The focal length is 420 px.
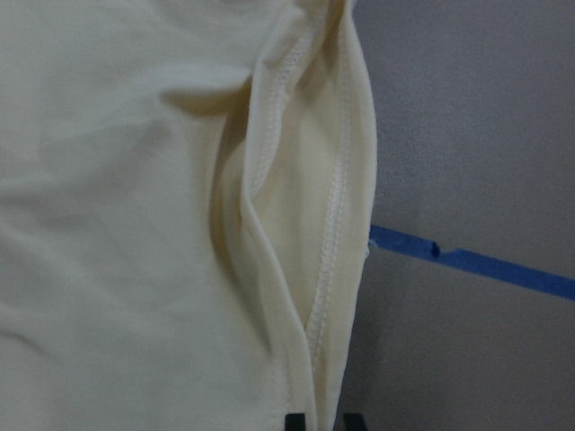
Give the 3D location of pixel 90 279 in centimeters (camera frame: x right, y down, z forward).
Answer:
(-7.5, 2.5, 15.7)

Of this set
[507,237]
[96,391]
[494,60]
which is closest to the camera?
[96,391]

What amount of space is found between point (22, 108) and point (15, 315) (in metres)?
0.09

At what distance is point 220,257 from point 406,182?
0.10m

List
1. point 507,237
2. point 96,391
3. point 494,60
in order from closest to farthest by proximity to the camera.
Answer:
point 96,391
point 507,237
point 494,60

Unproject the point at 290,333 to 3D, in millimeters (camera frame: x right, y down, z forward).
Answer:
(1, 48, 168)

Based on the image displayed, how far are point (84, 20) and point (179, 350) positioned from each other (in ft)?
0.51

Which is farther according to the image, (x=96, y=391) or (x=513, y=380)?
(x=513, y=380)

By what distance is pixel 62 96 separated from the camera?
7.04 inches

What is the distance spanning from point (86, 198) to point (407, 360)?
0.490 ft

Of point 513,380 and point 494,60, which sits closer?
point 513,380

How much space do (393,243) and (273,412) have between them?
9.0cm

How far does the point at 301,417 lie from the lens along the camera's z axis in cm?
14.7

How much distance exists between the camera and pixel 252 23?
0.669 feet

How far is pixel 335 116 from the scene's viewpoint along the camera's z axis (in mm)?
195

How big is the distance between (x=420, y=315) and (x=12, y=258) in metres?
0.17

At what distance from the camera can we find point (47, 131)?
0.17 meters

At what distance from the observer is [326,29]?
20.4cm

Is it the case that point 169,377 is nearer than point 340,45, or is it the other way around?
point 169,377

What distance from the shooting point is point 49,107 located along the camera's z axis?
0.17 meters

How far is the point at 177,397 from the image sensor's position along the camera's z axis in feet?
0.51

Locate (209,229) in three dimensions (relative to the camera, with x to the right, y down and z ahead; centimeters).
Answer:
(-3.3, 0.6, 17.1)

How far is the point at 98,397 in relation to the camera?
0.489ft
